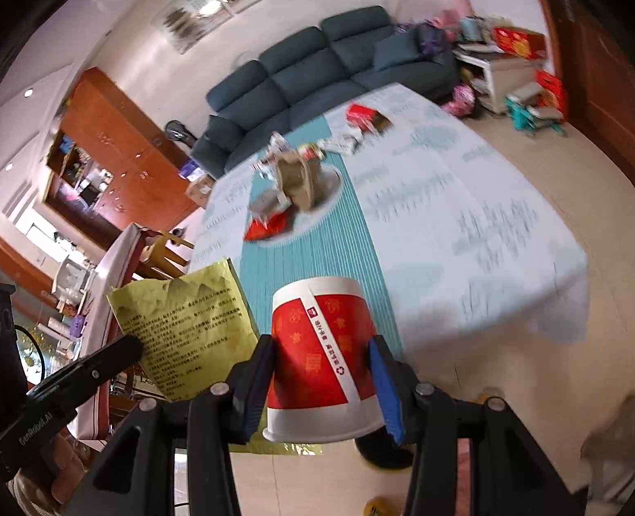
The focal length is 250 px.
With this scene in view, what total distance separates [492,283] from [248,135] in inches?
81.71

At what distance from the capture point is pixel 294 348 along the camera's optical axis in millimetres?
104

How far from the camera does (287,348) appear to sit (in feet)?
0.347

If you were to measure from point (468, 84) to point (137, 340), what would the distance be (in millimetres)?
2131

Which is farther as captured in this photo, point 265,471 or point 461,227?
point 265,471

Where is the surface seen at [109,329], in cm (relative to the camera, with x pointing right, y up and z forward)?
(-92.2, -29.5, 79.0)

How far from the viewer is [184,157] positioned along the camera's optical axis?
2297 millimetres

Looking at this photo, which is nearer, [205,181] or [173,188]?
[205,181]

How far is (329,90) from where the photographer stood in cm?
158.7

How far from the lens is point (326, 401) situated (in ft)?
0.291

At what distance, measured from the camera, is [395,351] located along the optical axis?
8.92 inches

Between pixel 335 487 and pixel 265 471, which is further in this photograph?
pixel 265 471

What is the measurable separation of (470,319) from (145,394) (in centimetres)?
162.4

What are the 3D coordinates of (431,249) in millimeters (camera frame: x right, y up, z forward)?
(130, 11, 266)

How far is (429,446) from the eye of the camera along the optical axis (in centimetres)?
4.8

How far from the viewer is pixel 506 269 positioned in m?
0.207

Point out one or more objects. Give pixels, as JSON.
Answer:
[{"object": "wooden cabinet", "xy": [108, 157]}]

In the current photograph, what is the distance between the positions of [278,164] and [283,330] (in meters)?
0.365
